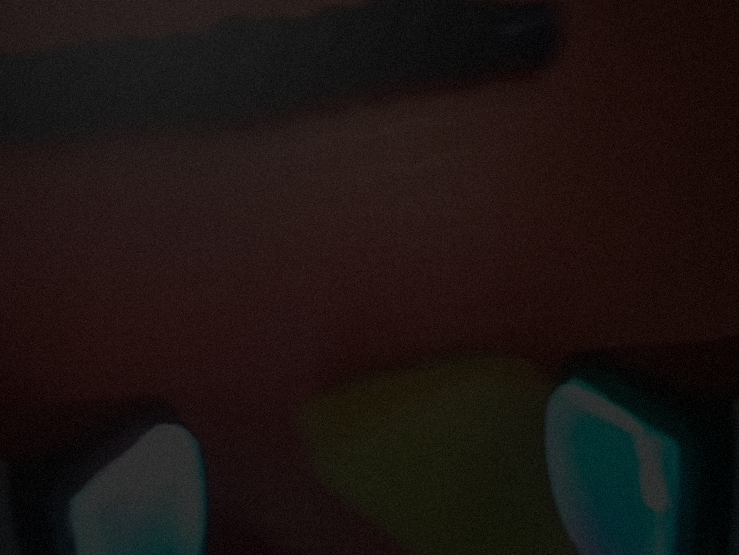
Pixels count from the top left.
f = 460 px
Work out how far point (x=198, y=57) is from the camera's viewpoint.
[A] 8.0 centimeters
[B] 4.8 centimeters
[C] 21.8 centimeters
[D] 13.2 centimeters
[A]

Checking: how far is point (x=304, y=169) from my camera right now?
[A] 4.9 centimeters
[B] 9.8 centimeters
[B]

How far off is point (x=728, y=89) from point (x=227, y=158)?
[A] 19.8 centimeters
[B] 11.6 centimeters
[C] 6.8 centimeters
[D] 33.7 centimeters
[B]

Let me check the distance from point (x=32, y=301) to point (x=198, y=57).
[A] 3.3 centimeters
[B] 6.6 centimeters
[B]

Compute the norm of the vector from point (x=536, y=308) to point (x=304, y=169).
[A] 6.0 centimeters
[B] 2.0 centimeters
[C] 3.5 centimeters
[A]

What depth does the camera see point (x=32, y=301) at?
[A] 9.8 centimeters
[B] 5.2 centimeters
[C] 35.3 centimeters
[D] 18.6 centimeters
[A]

